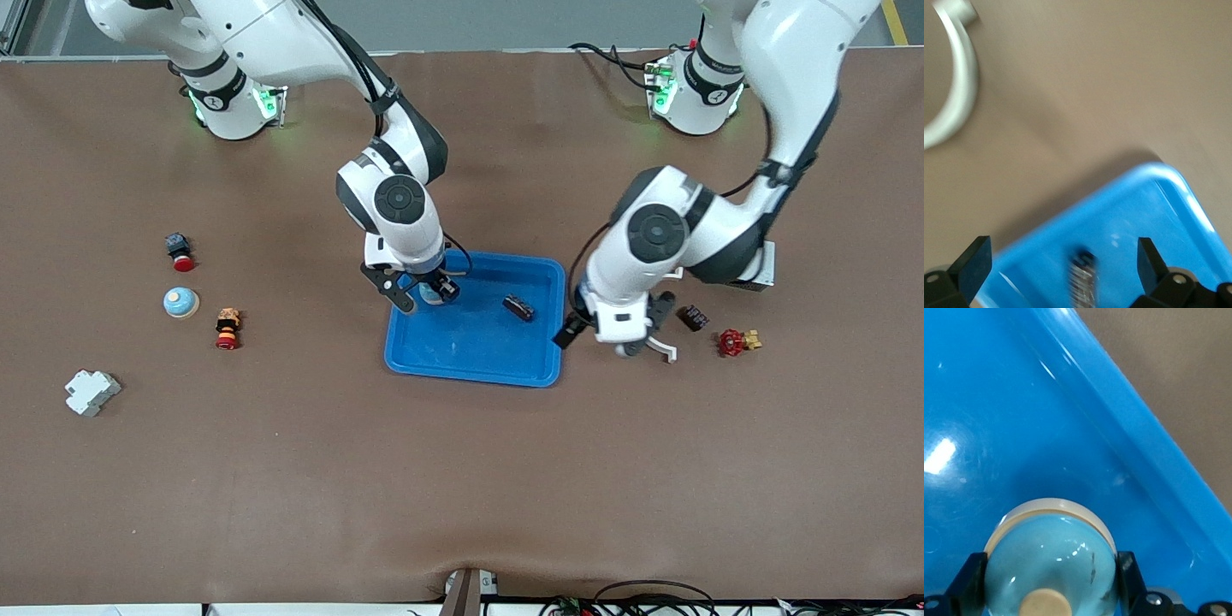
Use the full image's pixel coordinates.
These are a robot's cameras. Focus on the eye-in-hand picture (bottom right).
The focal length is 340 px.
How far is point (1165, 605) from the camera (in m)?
0.109
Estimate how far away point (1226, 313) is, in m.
0.171
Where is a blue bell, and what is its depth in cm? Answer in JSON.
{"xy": [1049, 582], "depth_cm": 12.5}
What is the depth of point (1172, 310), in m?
0.171
